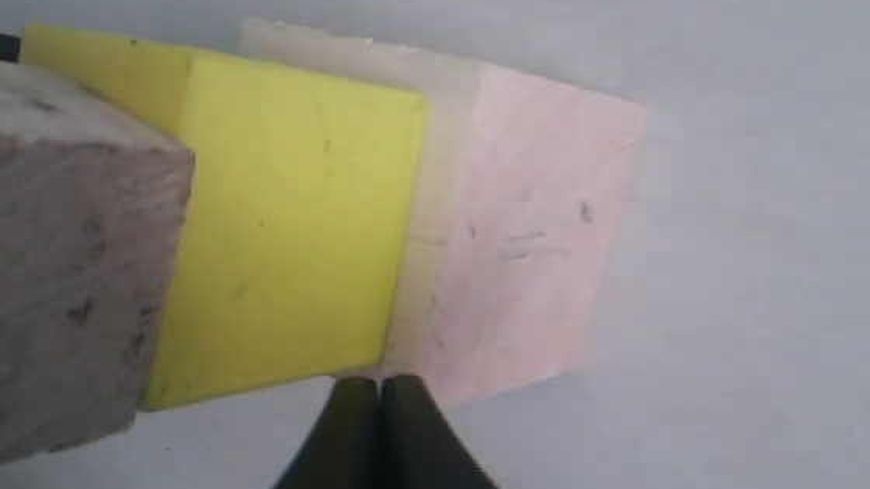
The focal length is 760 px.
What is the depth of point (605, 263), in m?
0.215
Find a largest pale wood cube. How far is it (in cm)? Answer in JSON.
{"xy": [28, 204], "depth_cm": 10.8}
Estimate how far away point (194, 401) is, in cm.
13.3
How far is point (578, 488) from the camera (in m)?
0.224
